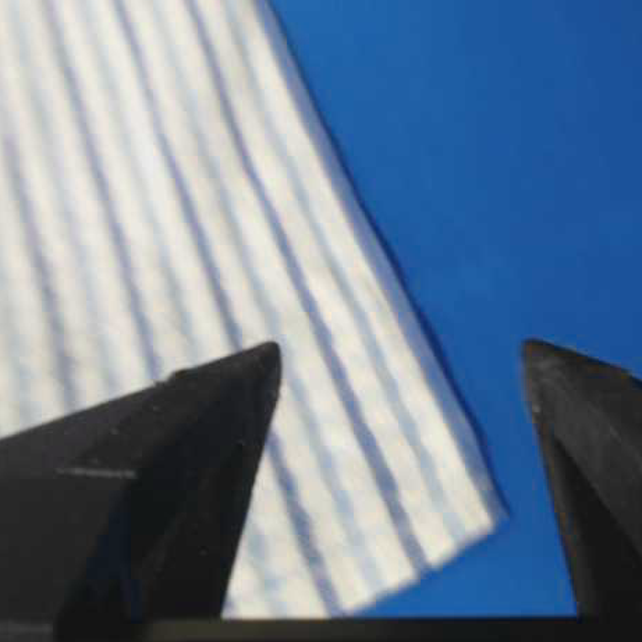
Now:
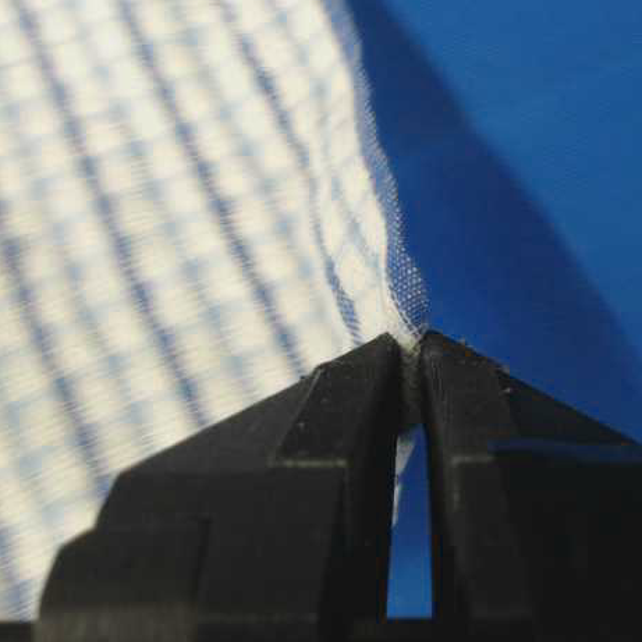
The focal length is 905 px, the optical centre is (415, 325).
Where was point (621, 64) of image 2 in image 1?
[553, 237]
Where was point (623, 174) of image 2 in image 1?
[551, 324]
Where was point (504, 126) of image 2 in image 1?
[460, 283]
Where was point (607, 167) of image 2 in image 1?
[540, 318]
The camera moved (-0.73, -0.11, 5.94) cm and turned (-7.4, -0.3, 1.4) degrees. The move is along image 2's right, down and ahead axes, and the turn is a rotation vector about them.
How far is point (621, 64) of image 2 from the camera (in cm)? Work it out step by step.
Same point in image 1: (553, 237)
Lens distortion: small
With the camera's turn undone = (553, 237) rotated by (7.4, 0.3, -1.4) degrees = (557, 113)
Parallax in x = 557 - 621 = -64 px
Pixels from centre = 557 - 415 = 142 px
Depth = (focal length · move right - pixels from centre · move ahead) / parallax = (905 · (-0.73) - 142 · 5.94) / (-64) = (-660.65 - 843.48) / (-64) = -1504.13 / (-64) = 23.5 cm
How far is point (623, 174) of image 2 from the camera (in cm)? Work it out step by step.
Same point in image 1: (551, 324)
Lens distortion: small
With the camera's turn undone = (551, 324) rotated by (7.4, 0.3, -1.4) degrees = (556, 203)
Parallax in x = 556 - 623 = -67 px
Pixels from centre = 556 - 415 = 141 px
Depth = (focal length · move right - pixels from centre · move ahead) / parallax = (905 · (-0.73) - 141 · 5.94) / (-67) = (-660.65 - 837.54) / (-67) = -1498.19 / (-67) = 22.4 cm
